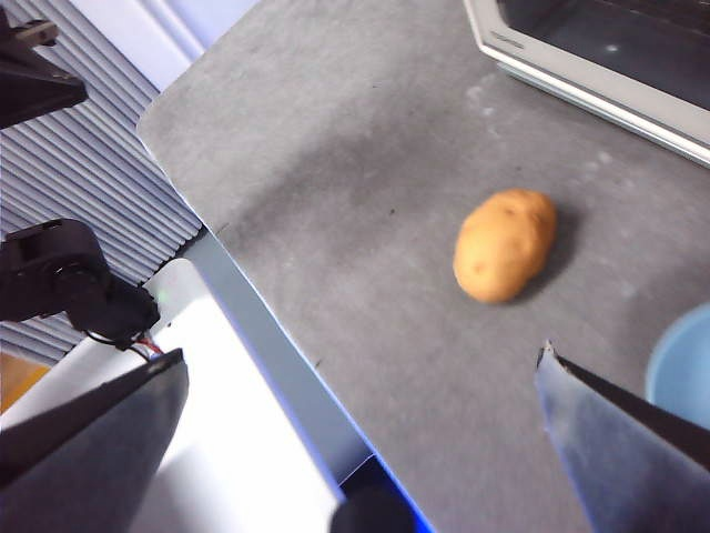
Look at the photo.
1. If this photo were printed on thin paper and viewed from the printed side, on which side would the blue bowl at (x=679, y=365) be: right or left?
right
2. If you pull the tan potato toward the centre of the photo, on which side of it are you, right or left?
left
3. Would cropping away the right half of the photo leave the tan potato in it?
no
